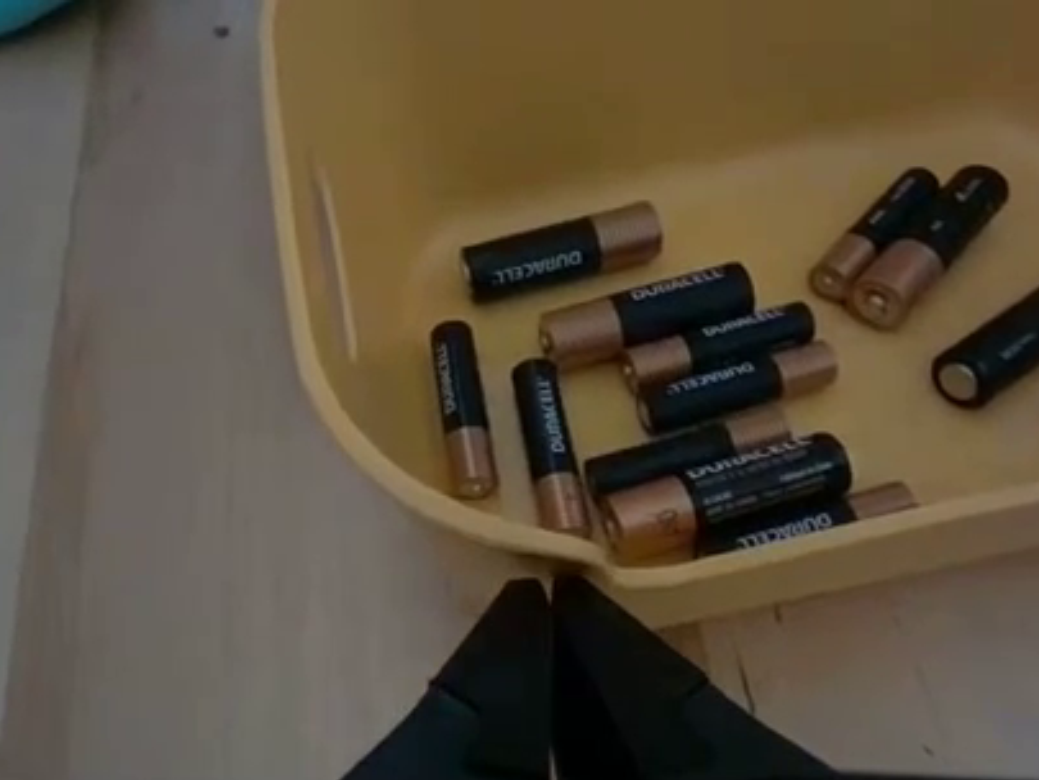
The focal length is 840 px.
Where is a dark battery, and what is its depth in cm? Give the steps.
Pixel: (778, 329)
Edges: (625, 371), (812, 318)
Apparent size = √((812 - 625)² + (371 - 318)²) = 194 px
True size ≈ 4.4 cm
Depth = focal length × true size / apparent size = 840 × 4.4 / 194 = 19.1 cm
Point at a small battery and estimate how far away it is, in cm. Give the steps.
Pixel: (606, 242)
Edges: (466, 277), (660, 227)
Apparent size = √((660 - 466)² + (277 - 227)²) = 200 px
True size ≈ 4.9 cm
Depth = focal length × true size / apparent size = 840 × 4.9 / 200 = 20.6 cm
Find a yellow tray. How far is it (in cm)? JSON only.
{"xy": [481, 116], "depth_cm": 19.9}
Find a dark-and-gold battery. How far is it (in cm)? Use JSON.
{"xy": [1017, 342], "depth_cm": 17.6}
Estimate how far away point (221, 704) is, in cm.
16.8
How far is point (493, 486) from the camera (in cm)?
18.3
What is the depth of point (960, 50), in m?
0.207
